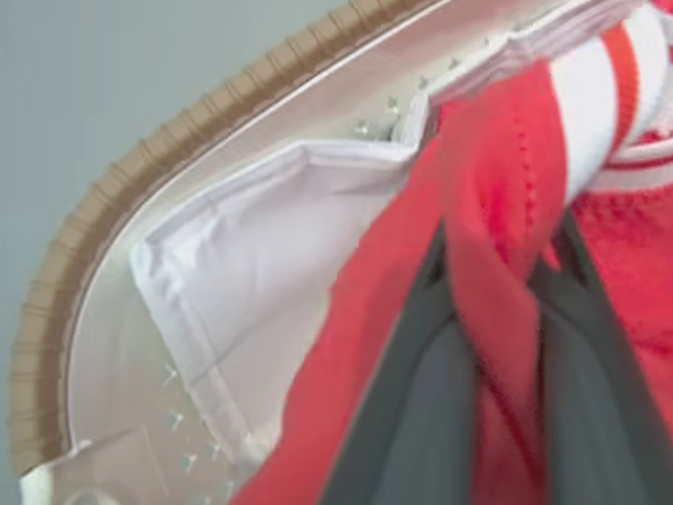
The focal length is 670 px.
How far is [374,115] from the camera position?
0.684 ft

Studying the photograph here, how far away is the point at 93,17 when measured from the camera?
0.36 metres

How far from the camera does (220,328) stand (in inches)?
8.58

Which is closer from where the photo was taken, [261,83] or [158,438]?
[261,83]

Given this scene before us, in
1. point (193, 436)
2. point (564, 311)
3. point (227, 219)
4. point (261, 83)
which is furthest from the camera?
point (193, 436)

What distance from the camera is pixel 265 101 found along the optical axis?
18.5 cm

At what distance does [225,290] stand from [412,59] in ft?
0.29

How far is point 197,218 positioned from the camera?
0.20 metres

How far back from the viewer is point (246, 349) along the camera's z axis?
22.8 cm

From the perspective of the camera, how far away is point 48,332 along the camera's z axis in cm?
18.1

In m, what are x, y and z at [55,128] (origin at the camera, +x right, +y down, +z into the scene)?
(-0.138, -0.064, 0.363)

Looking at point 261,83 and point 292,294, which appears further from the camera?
point 292,294

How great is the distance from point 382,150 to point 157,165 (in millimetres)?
67

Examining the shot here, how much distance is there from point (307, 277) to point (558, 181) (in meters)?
0.16

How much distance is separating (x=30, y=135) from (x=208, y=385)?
20.5 centimetres

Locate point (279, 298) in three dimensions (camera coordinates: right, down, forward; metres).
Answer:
(-0.017, 0.014, 0.228)

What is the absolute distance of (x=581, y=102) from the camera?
0.07 m

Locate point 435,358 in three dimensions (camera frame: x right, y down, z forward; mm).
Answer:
(11, 11, 71)

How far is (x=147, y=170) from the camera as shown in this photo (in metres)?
0.18

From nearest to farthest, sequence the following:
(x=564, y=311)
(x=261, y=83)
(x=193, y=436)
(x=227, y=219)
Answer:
(x=564, y=311)
(x=261, y=83)
(x=227, y=219)
(x=193, y=436)

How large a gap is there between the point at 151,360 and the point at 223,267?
1.22 inches

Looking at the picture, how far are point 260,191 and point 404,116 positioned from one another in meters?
0.05

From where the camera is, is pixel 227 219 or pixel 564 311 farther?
pixel 227 219
